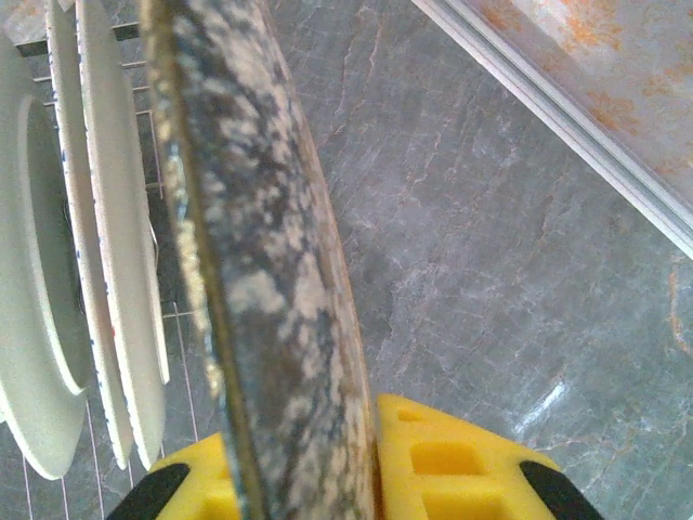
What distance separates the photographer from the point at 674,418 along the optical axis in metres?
0.357

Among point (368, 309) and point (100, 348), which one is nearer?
point (100, 348)

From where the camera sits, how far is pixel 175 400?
0.374 m

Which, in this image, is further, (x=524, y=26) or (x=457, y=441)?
(x=524, y=26)

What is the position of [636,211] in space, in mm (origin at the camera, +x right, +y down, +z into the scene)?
(244, -38, 358)

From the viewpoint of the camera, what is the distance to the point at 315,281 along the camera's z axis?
62 millimetres

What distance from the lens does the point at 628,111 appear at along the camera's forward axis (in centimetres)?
36.9

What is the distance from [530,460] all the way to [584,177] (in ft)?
1.172

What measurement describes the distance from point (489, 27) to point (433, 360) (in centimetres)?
30.2

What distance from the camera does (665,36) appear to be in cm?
29.3

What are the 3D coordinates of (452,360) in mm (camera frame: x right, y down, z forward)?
(87, 89, 364)

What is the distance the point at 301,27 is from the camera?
371 millimetres

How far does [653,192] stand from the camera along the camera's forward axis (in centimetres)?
36.4

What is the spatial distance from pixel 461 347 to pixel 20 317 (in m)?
0.306

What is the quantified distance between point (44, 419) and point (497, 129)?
1.195 ft

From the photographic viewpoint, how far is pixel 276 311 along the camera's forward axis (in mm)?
51
